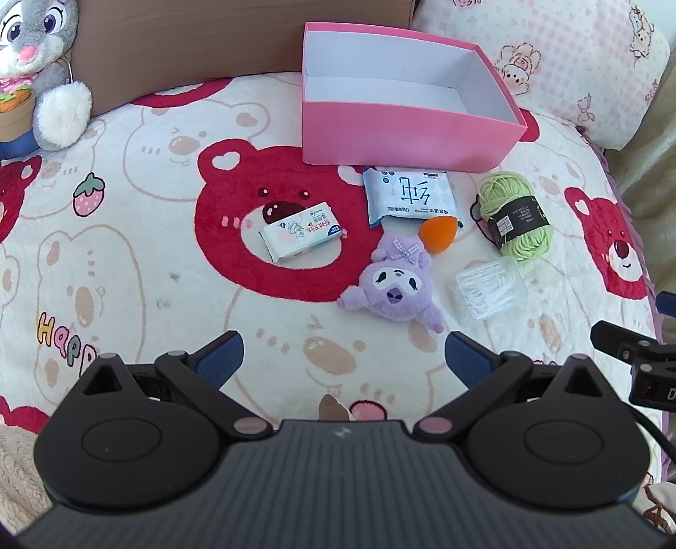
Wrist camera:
### how wide would u say the orange sponge egg is
Approximately 4.3cm.

### What's the distance from my viewpoint to the brown cushion?
The depth is 34.3cm.

